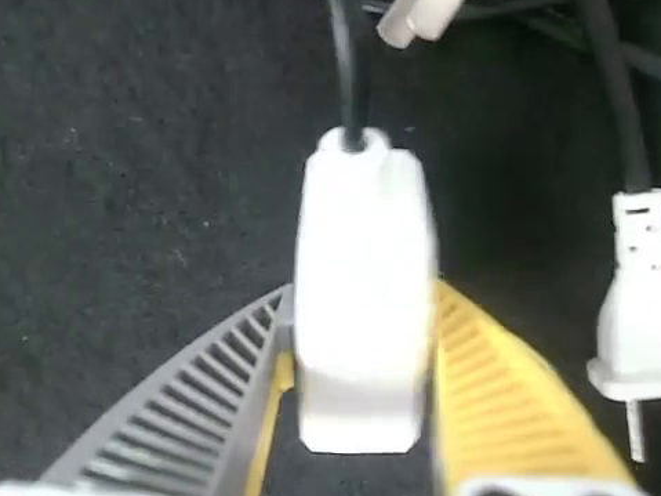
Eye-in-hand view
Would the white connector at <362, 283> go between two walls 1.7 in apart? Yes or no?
yes
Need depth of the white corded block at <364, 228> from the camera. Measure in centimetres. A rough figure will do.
About 10 cm.
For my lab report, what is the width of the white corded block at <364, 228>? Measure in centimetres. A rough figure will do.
Best guess: 2 cm.
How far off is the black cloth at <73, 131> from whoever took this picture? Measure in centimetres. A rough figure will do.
Around 14 cm.
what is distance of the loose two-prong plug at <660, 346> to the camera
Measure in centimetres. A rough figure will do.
Estimated at 12 cm.
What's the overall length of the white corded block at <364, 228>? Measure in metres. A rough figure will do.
Around 0.06 m, longest side.
